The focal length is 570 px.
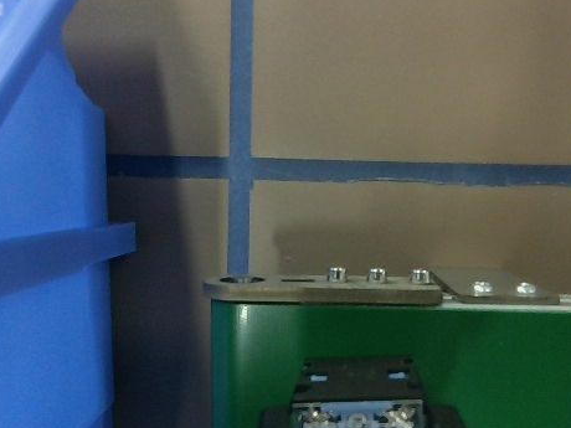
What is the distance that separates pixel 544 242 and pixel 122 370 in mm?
202

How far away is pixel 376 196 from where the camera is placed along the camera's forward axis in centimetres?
25.5

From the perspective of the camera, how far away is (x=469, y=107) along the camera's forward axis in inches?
9.79

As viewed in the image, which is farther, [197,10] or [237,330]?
[197,10]

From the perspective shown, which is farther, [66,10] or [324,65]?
[324,65]

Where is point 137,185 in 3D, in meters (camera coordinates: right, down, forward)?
(-0.067, -0.013, 0.266)

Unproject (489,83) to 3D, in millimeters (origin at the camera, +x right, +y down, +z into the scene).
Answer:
(89, -57, 247)

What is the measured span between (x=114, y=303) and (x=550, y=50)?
0.739ft

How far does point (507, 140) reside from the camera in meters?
0.248

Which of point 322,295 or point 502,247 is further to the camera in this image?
point 502,247

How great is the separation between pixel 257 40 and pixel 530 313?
16.1cm

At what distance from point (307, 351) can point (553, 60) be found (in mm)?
165

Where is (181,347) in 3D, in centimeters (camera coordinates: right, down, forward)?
(-4.8, 6.2, 26.8)

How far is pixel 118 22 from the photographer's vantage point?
10.36 inches

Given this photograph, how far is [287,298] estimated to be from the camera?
0.621 ft

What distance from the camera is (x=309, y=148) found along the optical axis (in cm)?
25.7

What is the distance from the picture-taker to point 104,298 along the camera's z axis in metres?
0.251

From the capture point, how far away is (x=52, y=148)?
206 mm

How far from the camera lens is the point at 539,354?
0.183 metres

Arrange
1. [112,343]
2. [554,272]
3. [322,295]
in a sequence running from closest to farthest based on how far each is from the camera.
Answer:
[322,295] < [554,272] < [112,343]

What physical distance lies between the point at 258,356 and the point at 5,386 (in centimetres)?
7.7

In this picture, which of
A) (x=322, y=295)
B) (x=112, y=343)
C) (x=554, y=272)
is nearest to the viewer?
(x=322, y=295)

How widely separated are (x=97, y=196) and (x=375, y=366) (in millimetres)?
141
